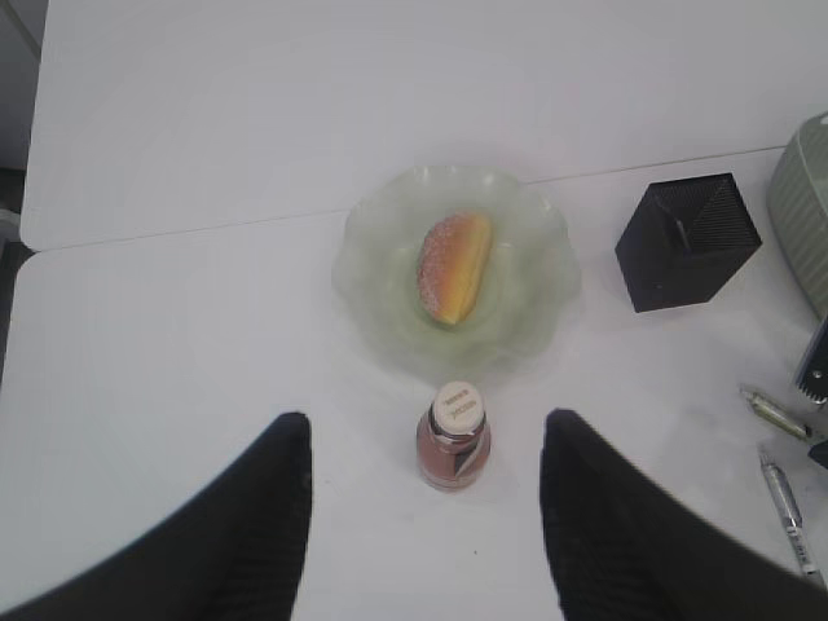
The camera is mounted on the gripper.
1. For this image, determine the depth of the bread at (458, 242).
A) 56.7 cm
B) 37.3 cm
A) 56.7 cm
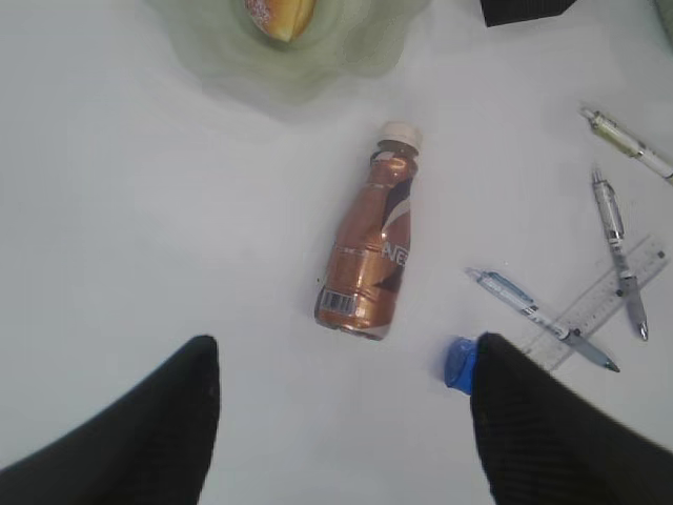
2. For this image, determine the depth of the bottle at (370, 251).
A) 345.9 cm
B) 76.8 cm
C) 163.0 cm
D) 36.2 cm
D) 36.2 cm
